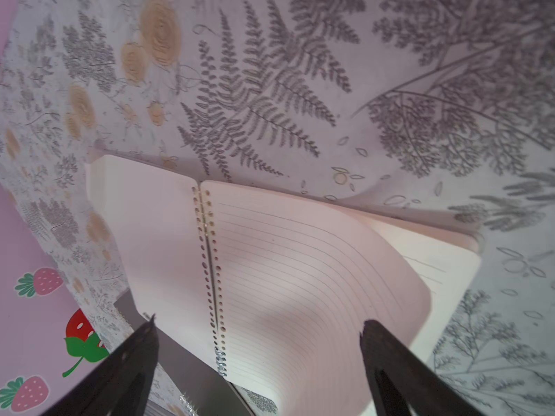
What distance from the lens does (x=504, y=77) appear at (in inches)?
4.13

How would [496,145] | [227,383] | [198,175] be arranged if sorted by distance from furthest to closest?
[227,383]
[198,175]
[496,145]

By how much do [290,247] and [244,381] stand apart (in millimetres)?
228

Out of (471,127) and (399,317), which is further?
(399,317)

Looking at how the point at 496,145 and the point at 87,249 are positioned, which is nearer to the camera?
the point at 496,145

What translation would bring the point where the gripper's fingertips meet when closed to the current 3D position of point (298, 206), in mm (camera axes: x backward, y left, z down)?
(-75, -22, -50)

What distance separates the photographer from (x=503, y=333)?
148mm

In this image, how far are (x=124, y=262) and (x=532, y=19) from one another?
43.2 centimetres

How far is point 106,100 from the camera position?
0.709 ft

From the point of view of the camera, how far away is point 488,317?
0.148 m

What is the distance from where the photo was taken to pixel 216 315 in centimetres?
28.1

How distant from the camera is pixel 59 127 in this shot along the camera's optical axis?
0.276m

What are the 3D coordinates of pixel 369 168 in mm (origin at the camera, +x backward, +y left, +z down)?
(-141, -53, -22)

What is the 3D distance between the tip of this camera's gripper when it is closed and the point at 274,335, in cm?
16.6

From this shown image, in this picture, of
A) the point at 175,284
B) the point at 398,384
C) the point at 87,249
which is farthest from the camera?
the point at 87,249

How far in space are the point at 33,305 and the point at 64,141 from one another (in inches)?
21.22

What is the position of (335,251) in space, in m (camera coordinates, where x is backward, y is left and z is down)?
(-0.174, -0.041, 0.029)

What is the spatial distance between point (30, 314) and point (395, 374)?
2.747ft

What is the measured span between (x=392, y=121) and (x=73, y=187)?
16.43 inches

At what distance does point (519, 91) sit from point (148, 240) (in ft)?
1.078

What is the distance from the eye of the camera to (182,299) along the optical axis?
30.3 centimetres

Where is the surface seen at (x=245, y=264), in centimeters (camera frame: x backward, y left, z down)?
(-22.0, 3.1, 5.0)

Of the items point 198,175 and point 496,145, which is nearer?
point 496,145

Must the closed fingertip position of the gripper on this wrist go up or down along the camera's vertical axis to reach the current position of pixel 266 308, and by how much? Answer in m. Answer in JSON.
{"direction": "down", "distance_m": 0.043}

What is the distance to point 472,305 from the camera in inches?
5.84

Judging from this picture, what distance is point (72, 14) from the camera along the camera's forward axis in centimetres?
19.1

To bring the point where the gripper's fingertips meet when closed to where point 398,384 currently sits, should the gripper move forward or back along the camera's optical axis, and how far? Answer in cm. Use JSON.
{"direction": "back", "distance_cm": 1.9}
